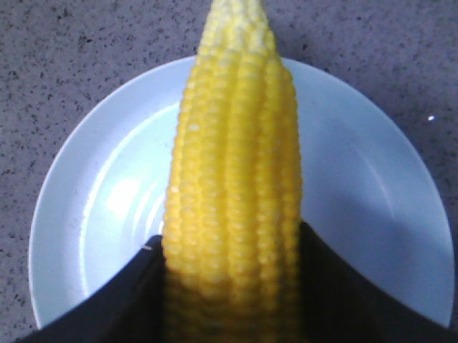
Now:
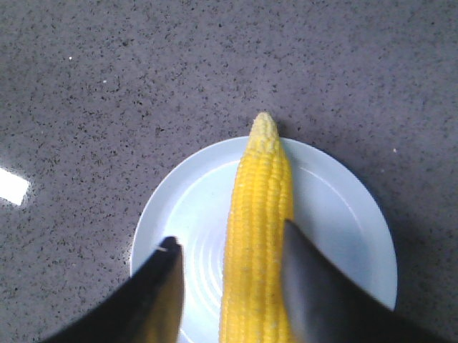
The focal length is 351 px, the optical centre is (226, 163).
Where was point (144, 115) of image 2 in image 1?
[60, 16]
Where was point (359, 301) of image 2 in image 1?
on the gripper
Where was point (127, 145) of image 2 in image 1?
[34, 63]
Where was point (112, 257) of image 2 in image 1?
[12, 235]
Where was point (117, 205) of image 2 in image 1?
[18, 156]
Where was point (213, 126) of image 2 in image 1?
[170, 38]
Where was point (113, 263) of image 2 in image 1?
[13, 243]
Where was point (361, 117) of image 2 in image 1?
[403, 31]
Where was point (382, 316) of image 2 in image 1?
on the gripper
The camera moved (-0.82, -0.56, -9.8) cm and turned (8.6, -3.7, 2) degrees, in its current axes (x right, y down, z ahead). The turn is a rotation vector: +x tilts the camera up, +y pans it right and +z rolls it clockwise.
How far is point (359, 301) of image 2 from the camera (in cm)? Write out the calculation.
In image 1: it moves with the camera, so can't triangulate
Depth by eye ≈ 7.3 cm
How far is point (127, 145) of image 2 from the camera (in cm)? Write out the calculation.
In image 1: (34, 63)
Lens distortion: small
Corrected for the turn = (34, 63) rotated by (-8.6, 3.7, -2) degrees = (65, 126)
Shift in x = 65 − 127 = -62 px
Pixels from centre = 65 − 226 = -161 px
Depth = (focal length × move right − pixels from centre × move ahead) ÷ shift = (351 × (-0.82) − (-161) × (-9.8)) ÷ (-62) = (-287.82 − 1577.8) ÷ (-62) = -1865.62 ÷ (-62) = 30.1 cm
